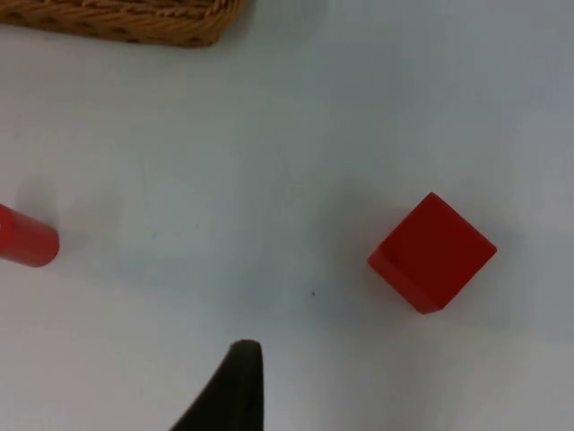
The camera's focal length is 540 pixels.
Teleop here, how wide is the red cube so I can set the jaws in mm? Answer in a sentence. The estimated width of the red cube is 61 mm.
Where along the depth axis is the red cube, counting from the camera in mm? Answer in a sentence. The red cube has a depth from the camera of 310 mm.
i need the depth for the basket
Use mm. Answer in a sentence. Judging by eye, the basket is 352 mm from the camera.
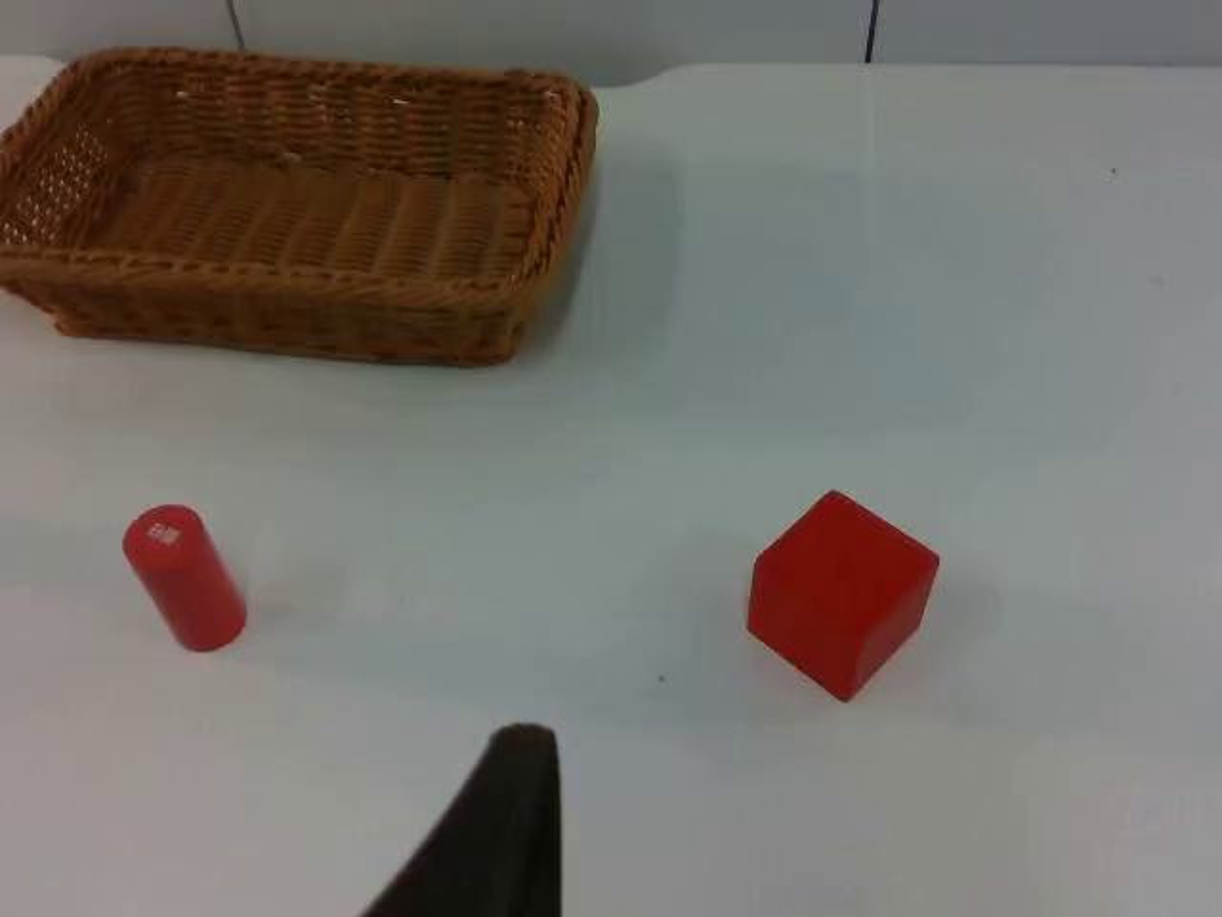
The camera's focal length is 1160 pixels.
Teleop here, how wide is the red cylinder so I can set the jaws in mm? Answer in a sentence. The estimated width of the red cylinder is 29 mm.
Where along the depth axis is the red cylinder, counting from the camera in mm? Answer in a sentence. The red cylinder has a depth from the camera of 433 mm.
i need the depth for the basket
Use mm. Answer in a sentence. Judging by eye, the basket is 662 mm from the camera.
